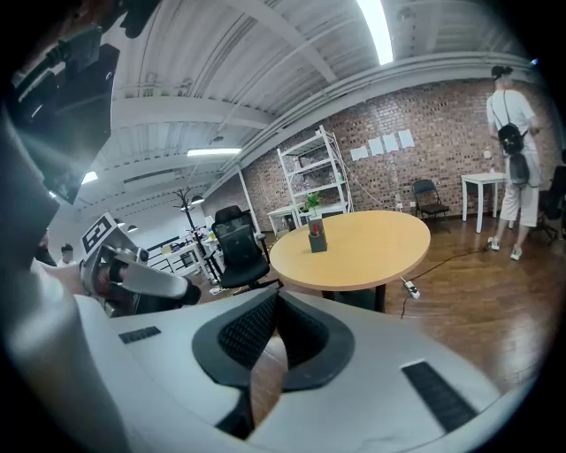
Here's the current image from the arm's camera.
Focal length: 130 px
> Kindly provide the distance between pixel column 332, row 189 and the marker at pixel column 316, row 229. Report lengths in cm. Roughly is fine.
195 centimetres.
> Kindly provide the distance between pixel column 370, row 265 and pixel column 302, row 149. Report lengths in cm. Roughly is fine.
226 centimetres.
> Checking: how far is the marker at pixel column 316, row 229 from my camera right now? Report lengths in cm. Roughly is fine.
63 centimetres.
> In terms of depth, which comes first from the camera: pixel column 263, row 197 or pixel column 200, row 151?
Pixel column 200, row 151.
> Distance between pixel column 263, row 197 and pixel column 200, row 151 please
Report lengths in cm. Roughly is fine.
194 centimetres.
> Depth to pixel column 216, row 170, please. Report lengths in cm. Roughly is fine.
371 centimetres.
